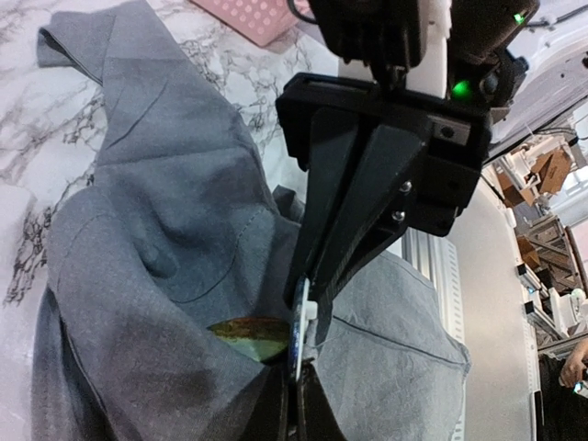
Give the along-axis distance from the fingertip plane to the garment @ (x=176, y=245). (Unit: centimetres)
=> 9.5 centimeters.
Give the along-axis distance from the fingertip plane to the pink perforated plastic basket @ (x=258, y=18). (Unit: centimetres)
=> 36.0 centimeters.
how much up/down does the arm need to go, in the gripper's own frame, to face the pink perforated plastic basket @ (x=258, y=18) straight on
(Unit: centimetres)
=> Up 17.1 centimeters.
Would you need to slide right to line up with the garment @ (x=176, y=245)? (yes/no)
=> No.
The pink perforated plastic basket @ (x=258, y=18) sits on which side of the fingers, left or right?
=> Left.
